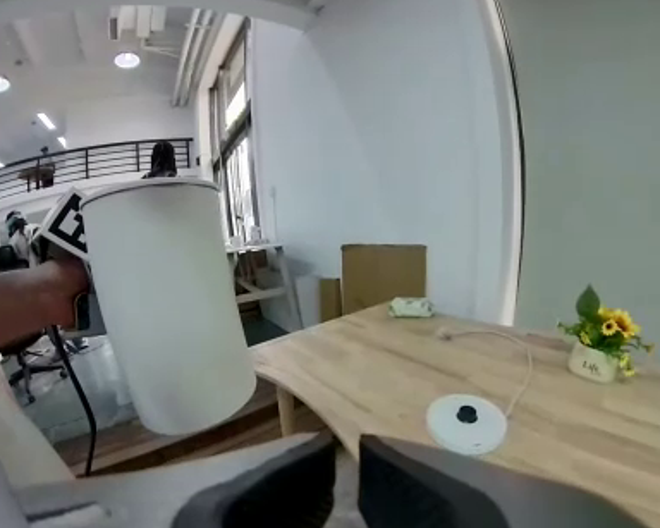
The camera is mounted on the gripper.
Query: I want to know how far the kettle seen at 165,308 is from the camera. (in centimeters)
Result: 19.2
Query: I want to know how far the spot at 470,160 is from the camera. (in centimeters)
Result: 92.7
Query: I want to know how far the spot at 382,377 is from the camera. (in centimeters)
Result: 56.7
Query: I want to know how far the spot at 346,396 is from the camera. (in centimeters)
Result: 50.8
